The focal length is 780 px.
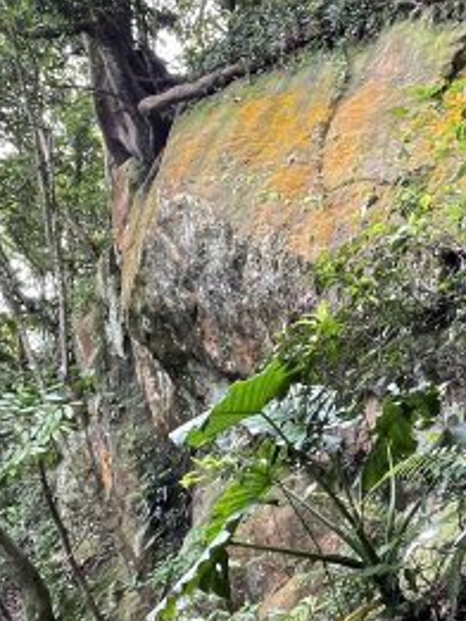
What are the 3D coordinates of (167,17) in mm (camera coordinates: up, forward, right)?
(3350, 8871, -736)

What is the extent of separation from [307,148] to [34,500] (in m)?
5.46

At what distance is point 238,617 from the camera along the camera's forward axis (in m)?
3.45

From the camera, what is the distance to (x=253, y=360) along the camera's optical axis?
232 inches

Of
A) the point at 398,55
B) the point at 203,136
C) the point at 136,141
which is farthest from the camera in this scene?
the point at 136,141

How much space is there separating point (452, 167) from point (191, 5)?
5.48 m

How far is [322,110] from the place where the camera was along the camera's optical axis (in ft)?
20.9

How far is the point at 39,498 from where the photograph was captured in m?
9.23

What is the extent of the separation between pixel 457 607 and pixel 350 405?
77 centimetres

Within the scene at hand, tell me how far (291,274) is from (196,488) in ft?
8.47

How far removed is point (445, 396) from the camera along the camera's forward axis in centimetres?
349

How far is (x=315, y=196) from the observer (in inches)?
211

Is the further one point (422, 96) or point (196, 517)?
point (196, 517)

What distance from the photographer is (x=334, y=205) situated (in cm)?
533

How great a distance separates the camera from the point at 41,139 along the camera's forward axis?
700cm

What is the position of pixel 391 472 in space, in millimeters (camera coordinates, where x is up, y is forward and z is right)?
(-547, 2629, 540)

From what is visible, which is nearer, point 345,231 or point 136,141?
point 345,231

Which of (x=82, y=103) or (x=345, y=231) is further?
(x=82, y=103)

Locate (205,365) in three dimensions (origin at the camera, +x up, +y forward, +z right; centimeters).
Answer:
(-46, 661, -22)

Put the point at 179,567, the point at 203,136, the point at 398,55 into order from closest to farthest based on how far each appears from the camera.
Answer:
the point at 179,567
the point at 398,55
the point at 203,136

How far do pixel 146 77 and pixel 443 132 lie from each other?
16.0ft

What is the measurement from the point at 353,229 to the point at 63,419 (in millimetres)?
2145

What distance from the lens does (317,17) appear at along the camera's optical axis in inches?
284
